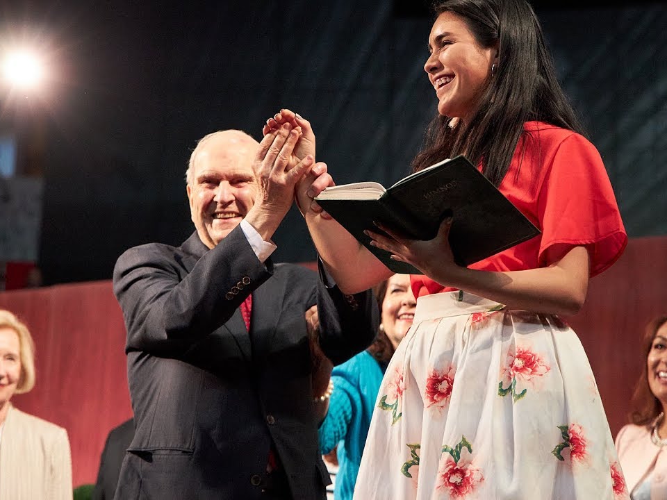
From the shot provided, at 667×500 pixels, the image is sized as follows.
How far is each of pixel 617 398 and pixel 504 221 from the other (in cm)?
260

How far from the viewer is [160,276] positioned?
202cm

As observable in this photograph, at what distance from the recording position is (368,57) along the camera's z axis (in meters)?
7.58

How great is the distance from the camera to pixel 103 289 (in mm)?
5259

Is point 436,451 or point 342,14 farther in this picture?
point 342,14

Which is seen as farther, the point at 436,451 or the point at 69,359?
the point at 69,359

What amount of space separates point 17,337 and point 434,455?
2908mm

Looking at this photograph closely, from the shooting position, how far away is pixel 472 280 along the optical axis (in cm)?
131

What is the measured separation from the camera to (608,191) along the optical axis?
4.57ft

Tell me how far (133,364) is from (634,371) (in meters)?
2.32

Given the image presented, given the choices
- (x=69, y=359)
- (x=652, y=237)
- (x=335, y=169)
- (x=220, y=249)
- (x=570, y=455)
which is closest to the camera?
(x=570, y=455)

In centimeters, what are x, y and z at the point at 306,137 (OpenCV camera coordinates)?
(-6, -24, 187)

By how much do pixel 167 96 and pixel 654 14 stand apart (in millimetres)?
4185

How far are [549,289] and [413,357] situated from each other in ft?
0.83

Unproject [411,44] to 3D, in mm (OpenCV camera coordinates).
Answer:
(677, -1780, 7499)

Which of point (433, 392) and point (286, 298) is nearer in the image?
point (433, 392)

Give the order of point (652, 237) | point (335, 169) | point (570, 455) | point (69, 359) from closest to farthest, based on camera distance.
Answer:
point (570, 455) < point (652, 237) < point (69, 359) < point (335, 169)

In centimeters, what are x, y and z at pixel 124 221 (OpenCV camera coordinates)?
(-192, -26, 789)

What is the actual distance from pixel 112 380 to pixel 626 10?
5070 mm

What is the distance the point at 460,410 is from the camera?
131cm

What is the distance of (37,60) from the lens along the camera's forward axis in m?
7.40

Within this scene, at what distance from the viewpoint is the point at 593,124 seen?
276 inches

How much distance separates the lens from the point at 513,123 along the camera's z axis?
4.76ft
